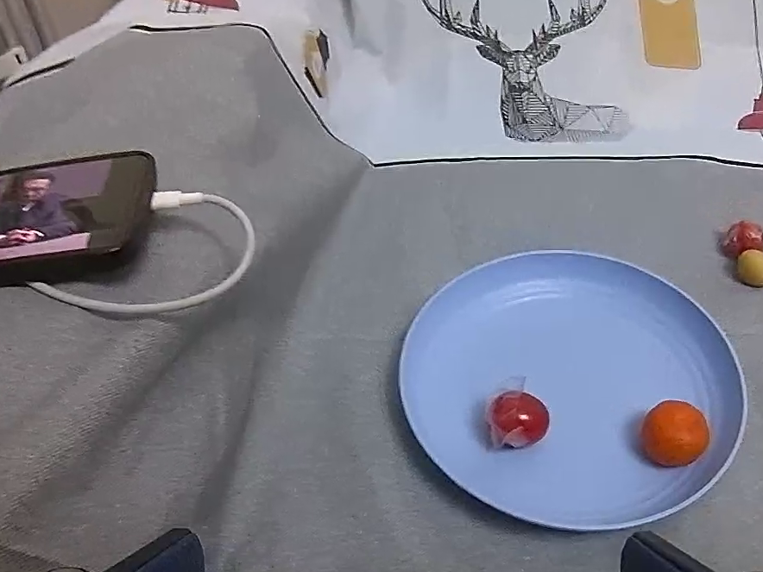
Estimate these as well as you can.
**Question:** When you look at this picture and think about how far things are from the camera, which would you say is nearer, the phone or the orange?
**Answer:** phone

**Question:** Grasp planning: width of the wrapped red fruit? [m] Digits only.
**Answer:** 0.034

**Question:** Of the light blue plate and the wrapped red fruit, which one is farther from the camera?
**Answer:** light blue plate

